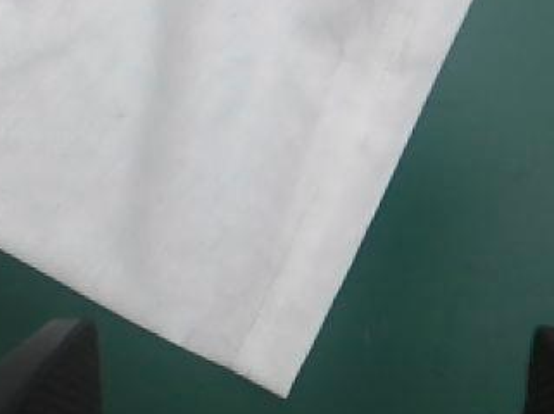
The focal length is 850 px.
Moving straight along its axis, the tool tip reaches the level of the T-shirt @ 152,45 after 16.3 cm.
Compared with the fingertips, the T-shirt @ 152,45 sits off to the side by 5.0 cm left.
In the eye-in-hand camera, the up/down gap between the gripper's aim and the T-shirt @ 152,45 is 1.1 cm up.
